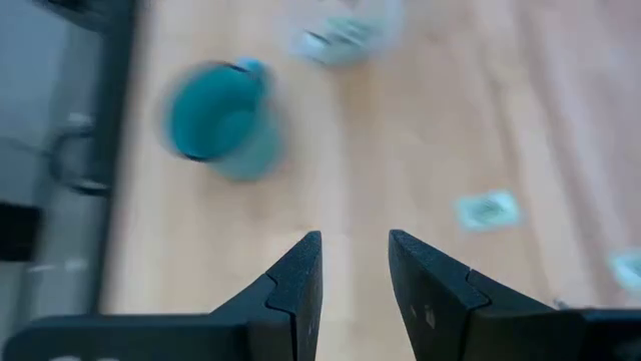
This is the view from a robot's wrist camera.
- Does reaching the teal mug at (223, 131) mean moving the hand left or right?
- Left, judging by the image.
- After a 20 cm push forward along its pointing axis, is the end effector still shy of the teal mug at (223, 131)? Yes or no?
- yes
